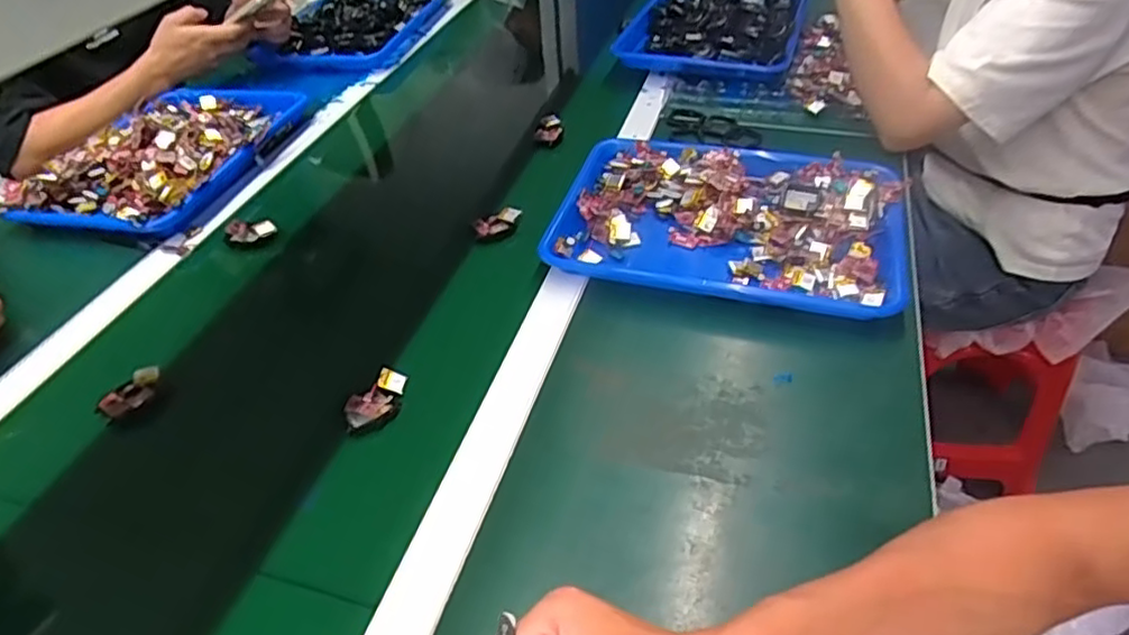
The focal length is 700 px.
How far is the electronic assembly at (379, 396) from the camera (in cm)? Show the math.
Endpoints: (347, 430), (407, 375)
Actual size: about 6.7 cm
Apparent size = sqrt((407 - 347)^2 + (430 - 375)^2) = 81 px
Depth = focal length * actual size / apparent size = 700 * 6.7 / 81 = 57.9 cm
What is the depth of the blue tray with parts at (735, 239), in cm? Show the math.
Endpoints: (562, 201), (909, 255)
Actual size: about 35.9 cm
Apparent size = sqrt((909 - 562)^2 + (255 - 201)^2) = 351 px
Depth = focal length * actual size / apparent size = 700 * 35.9 / 351 = 71.6 cm
